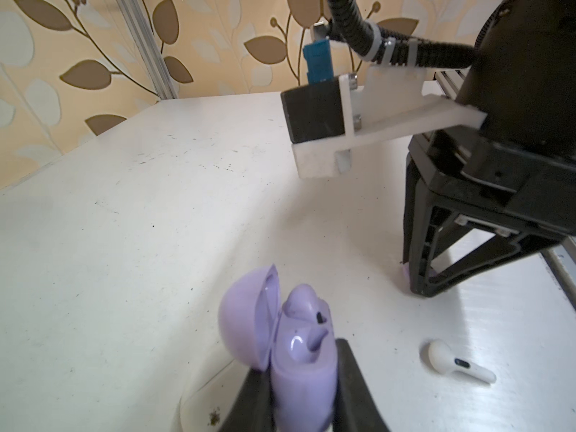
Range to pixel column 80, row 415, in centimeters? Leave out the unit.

15.1

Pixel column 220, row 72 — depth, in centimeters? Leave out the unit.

67.5

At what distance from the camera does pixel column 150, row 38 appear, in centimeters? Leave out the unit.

66.3

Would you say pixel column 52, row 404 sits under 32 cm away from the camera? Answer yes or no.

yes

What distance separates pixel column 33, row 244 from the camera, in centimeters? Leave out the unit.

28.7

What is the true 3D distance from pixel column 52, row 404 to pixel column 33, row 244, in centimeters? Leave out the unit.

20.2

